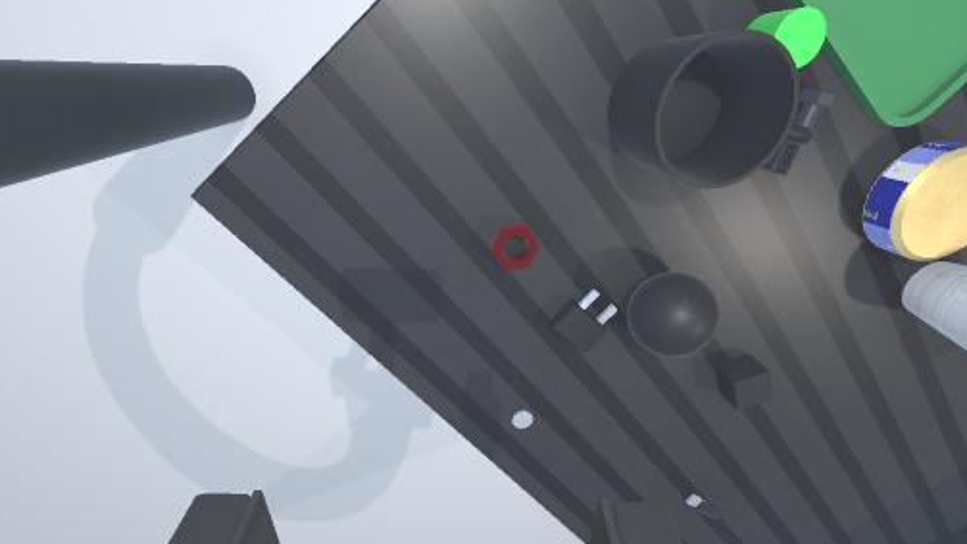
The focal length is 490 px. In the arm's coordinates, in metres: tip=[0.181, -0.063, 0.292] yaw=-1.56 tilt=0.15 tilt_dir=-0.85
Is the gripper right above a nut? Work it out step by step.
Nut: at (521, 254)
Going straight down, the gripper lands at: (421, 220)
Gap right in the picture ≈ 0.076 m
Gap up in the picture ≈ -0.025 m
Picture right, in the arm's axes = (cos(yaw), sin(yaw)) = (cos(-1.56), sin(-1.56)) = (0.011, -1.000)
Picture up, in the arm's axes = (-sin(yaw), cos(yaw)) = (1.000, 0.011)
Move = gap right × picture right + gap up × picture up = 0.076 × (0.011, -1.000) + (-0.025) × (1.000, 0.011) = (-0.024, -0.076) m
Target = tip + move = (0.181, -0.063) + (-0.024, -0.076) = (0.157, -0.139) m
Length of the move = √((-0.024)² + (-0.076)²) = 0.080 m
Lined up (within 0.02 m)? 0.080 ≥ 0.02, so no
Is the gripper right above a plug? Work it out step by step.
Plug: at (581, 321)
Going straight down, the gripper lands at: (421, 220)
Gap right in the picture ≈ 0.125 m
Gap up in the picture ≈ -0.080 m
Picture right, in the arm's axes = (cos(yaw), sin(yaw)) = (cos(-1.56), sin(-1.56)) = (0.011, -1.000)
Picture up, in the arm's axes = (-sin(yaw), cos(yaw)) = (1.000, 0.011)
Move = gap right × picture right + gap up × picture up = 0.125 × (0.011, -1.000) + (-0.080) × (1.000, 0.011) = (-0.079, -0.126) m
Target = tip + move = (0.181, -0.063) + (-0.079, -0.126) = (0.102, -0.189) m
Length of the move = √((-0.079)² + (-0.126)²) = 0.149 m
Lined up (within 0.02 m)? 0.149 ≥ 0.02, so no
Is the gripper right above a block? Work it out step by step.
Block: at (744, 381)
Going straight down, the gripper lands at: (421, 220)
Gap right in the picture ≈ 0.273 m
Gap up in the picture ≈ -0.137 m
Picture right, in the arm's axes = (cos(yaw), sin(yaw)) = (cos(-1.56), sin(-1.56)) = (0.011, -1.000)
Picture up, in the arm's axes = (-sin(yaw), cos(yaw)) = (1.000, 0.011)
Move = gap right × picture right + gap up × picture up = 0.273 × (0.011, -1.000) + (-0.137) × (1.000, 0.011) = (-0.134, -0.275) m
Target = tip + move = (0.181, -0.063) + (-0.134, -0.275) = (0.047, -0.338) m
Length of the move = √((-0.134)² + (-0.275)²) = 0.306 m
Lined up (within 0.02 m)? 0.306 ≥ 0.02, so no
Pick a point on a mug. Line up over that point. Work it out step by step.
Mug: at (708, 106)
Going straight down, the gripper lands at: (421, 220)
Gap right in the picture ≈ 0.203 m
Gap up in the picture ≈ 0.078 m
Picture right, in the arm's axes = (cos(yaw), sin(yaw)) = (cos(-1.56), sin(-1.56)) = (0.011, -1.000)
Picture up, in the arm's axes = (-sin(yaw), cos(yaw)) = (1.000, 0.011)
Move = gap right × picture right + gap up × picture up = 0.203 × (0.011, -1.000) + 0.078 × (1.000, 0.011) = (0.080, -0.202) m
Target = tip + move = (0.181, -0.063) + (0.080, -0.202) = (0.261, -0.265) m
Length of the move = √(0.080² + (-0.202)²) = 0.217 m
Already lined up (within 0.02 m)? 0.217 ≥ 0.02, so no
